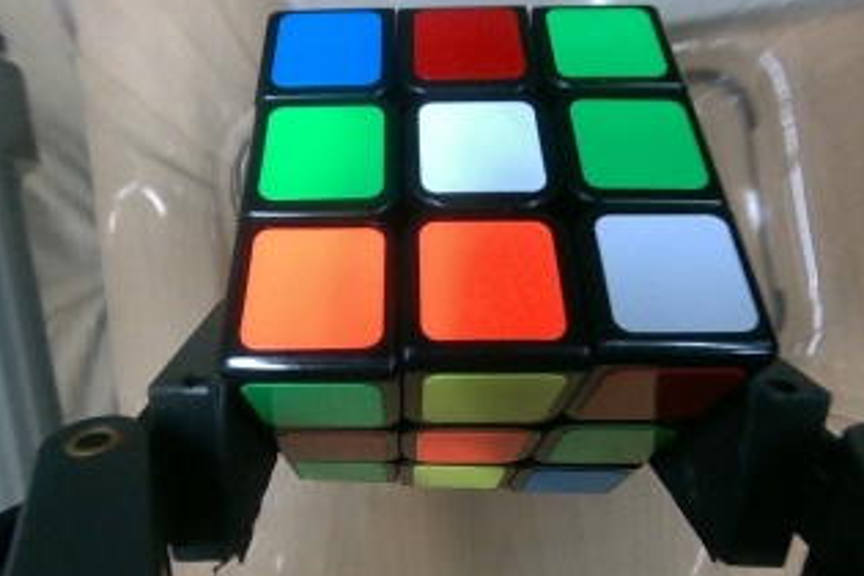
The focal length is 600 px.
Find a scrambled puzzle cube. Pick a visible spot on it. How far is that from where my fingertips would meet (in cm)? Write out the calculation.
Where the fingertips would meet: at (443, 333), depth ≈ 11.2 cm
Scrambled puzzle cube: at (489, 229), depth ≈ 7.5 cm
Ahead = object depth − fingertip depth = 7.5 − 11.2 = -3.7 cm
Right of the fingertips ≈ 0.3 cm
Down from the fingertips ≈ -1.5 cm
Straight-line distance = √(ahead² + right² + down²) = √((-3.7)² + 0.3² + (-1.5)²) = 4.0 cm
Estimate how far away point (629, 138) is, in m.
0.081
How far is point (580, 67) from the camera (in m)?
0.087
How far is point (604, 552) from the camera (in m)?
0.213
